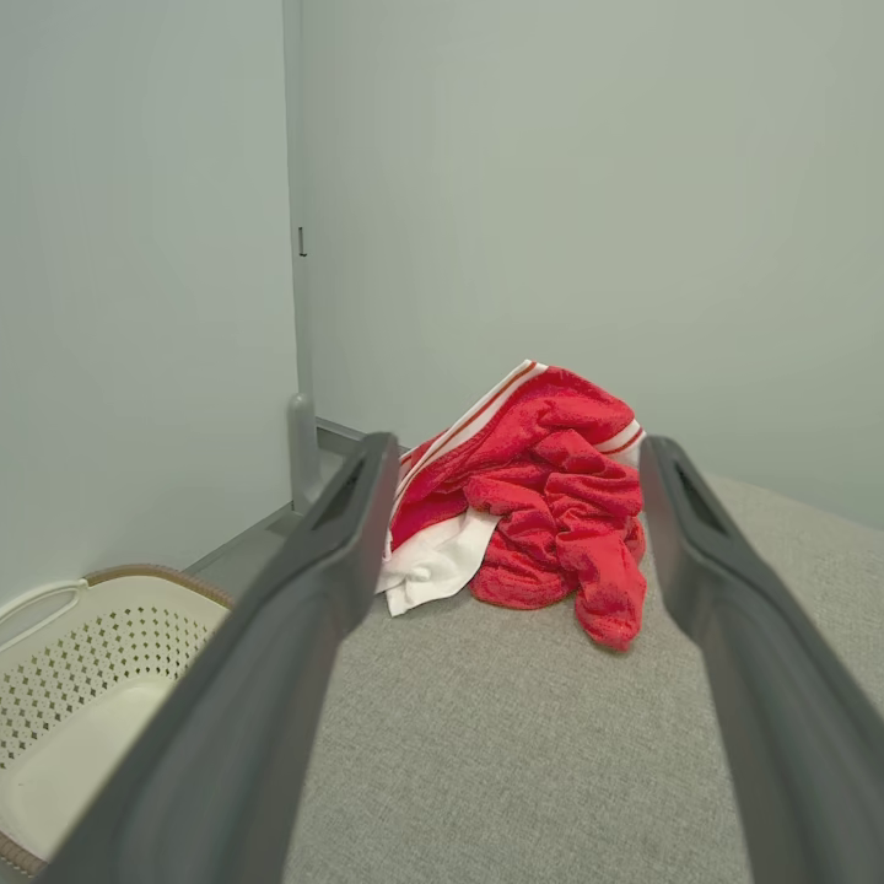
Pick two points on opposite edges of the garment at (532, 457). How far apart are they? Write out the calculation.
Actual size: about 15.2 cm
Opposite edges: (509, 605), (548, 365)
Size in pixels = sqrt((548 - 509)^2 + (605 - 365)^2) = 243 px
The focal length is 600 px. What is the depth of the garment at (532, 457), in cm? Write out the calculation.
Depth = focal length * actual size / size in pixels = 600 * 15.2 / 243 = 37.5 cm
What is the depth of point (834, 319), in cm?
71.5
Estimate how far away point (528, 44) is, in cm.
72.9
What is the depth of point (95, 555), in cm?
60.1
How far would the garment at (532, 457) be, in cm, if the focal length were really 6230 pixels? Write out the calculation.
Depth = focal length * actual size / size in pixels = 6230 * 15.2 / 243 = 389.7 cm
